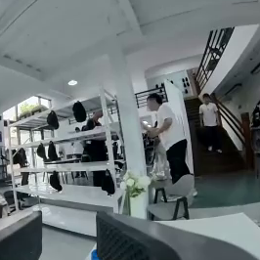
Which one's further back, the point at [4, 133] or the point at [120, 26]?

the point at [4, 133]

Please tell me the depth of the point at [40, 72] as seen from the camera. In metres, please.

2.45 m

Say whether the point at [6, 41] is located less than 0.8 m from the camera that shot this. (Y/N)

N

